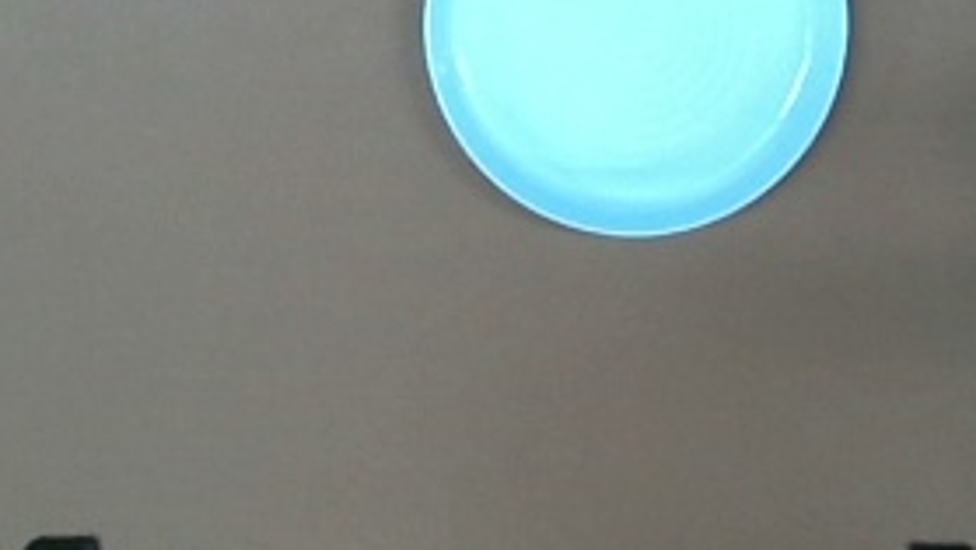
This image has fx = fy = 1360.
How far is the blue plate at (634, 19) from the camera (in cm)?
60.0
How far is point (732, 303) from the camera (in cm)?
62.8
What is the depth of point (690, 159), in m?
0.61
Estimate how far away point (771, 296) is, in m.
0.63
